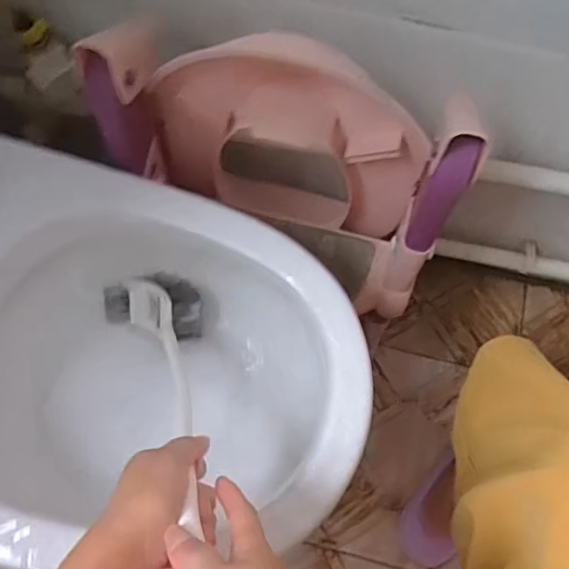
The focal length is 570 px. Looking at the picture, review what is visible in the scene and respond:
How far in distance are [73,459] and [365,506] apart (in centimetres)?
41.7

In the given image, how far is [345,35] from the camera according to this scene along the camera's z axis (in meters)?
0.543

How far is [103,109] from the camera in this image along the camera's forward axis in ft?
1.605

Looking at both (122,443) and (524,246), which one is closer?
(122,443)

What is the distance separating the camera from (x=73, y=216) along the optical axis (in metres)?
0.588

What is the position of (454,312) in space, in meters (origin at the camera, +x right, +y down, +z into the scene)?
(0.265, 0.043, 0.890)

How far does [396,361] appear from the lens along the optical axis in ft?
2.823

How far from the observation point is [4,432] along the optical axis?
54.3 cm

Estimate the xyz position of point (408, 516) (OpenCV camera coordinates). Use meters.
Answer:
(0.173, 0.323, 0.797)

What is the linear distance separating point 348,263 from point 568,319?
43.8 cm

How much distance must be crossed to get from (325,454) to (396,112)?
0.975 ft

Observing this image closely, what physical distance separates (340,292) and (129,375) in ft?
0.868

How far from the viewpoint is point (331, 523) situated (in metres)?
0.788

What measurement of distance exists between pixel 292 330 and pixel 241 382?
0.081 m

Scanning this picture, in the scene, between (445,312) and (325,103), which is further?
(445,312)

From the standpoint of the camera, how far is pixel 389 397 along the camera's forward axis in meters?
0.845

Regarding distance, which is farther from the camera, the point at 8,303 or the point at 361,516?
the point at 361,516

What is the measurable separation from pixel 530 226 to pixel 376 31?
1.433 ft

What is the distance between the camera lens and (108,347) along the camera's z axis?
2.027ft

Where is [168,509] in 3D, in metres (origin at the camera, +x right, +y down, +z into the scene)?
(-0.068, 0.131, 0.333)

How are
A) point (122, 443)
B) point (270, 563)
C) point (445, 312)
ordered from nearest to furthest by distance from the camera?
point (270, 563) < point (122, 443) < point (445, 312)

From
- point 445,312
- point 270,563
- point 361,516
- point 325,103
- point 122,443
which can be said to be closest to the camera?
point 270,563

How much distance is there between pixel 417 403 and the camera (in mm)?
844
